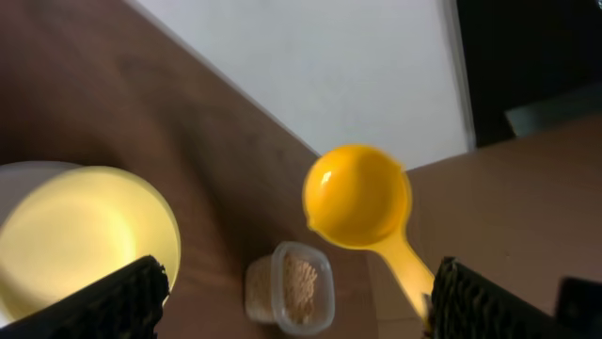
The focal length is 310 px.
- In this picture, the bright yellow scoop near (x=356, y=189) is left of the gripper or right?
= right
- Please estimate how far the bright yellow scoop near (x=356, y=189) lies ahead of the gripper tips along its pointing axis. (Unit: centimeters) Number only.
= 10.7
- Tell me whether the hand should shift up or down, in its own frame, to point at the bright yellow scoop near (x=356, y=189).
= down
